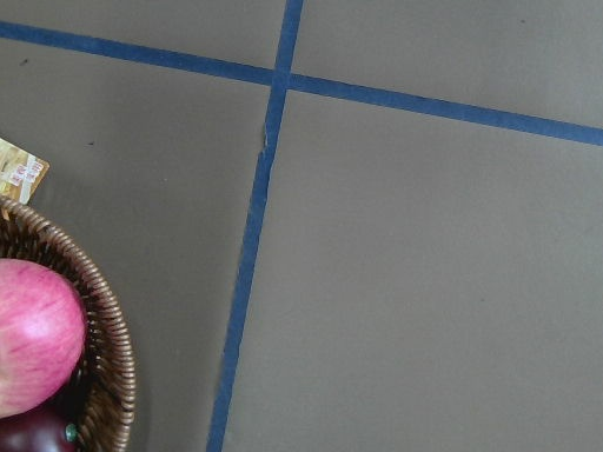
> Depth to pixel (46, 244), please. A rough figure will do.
32 centimeters
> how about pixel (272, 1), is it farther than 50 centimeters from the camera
No
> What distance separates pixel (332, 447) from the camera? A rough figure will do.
36 centimeters
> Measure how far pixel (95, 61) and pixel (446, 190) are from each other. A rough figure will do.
23 centimeters
